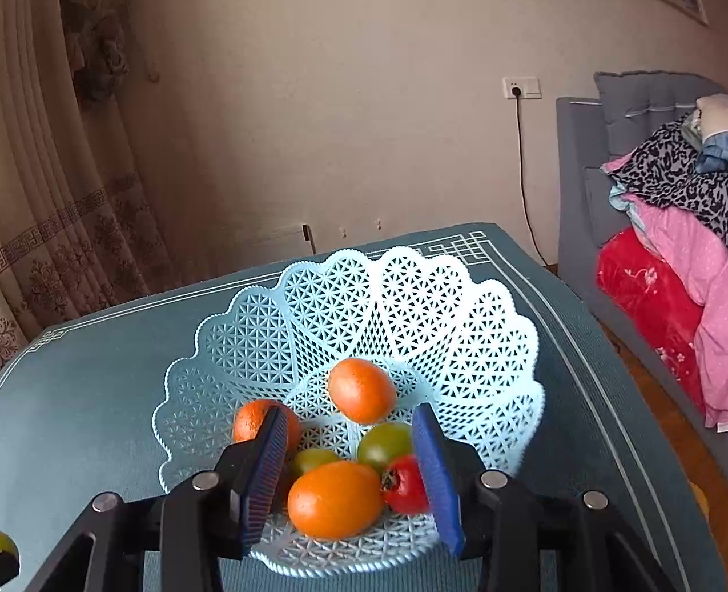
Roughly how much farther back than the oval orange fruit @ x=362, y=391 is the pale blue lattice plastic basket @ x=410, y=301? Use a full sentence. Answer: The pale blue lattice plastic basket @ x=410, y=301 is more remote from the camera than the oval orange fruit @ x=362, y=391 by 6.3 centimetres.
Quick one: depth of the larger orange fruit @ x=336, y=499? Use a full sentence. Answer: From the lens, the larger orange fruit @ x=336, y=499 is about 12.7 centimetres away.
what depth is the surface at x=471, y=202 at
Use a full sentence. Answer: The surface at x=471, y=202 sits 138.7 centimetres from the camera.
Work out how far the surface at x=180, y=59 is from the camera's viewpoint. Use a full sentence. Answer: The surface at x=180, y=59 has a depth from the camera of 96.0 centimetres.
what depth is the surface at x=290, y=94 at
Use a full sentence. Answer: The z-distance from the camera to the surface at x=290, y=94 is 111.1 centimetres.
From the camera, how far is the surface at x=579, y=235? Use a full sentence. Answer: In camera coordinates, the surface at x=579, y=235 has a depth of 130.8 centimetres.
I'd like the distance from the camera to the surface at x=188, y=190. Use a full sentence. Answer: Measured from the camera, the surface at x=188, y=190 is 122.1 centimetres away.
In the actual world, the oval orange fruit @ x=362, y=391 is how far from the pale blue lattice plastic basket @ x=410, y=301? Use a full sentence. Answer: The direct distance between the oval orange fruit @ x=362, y=391 and the pale blue lattice plastic basket @ x=410, y=301 works out to 8.7 centimetres.
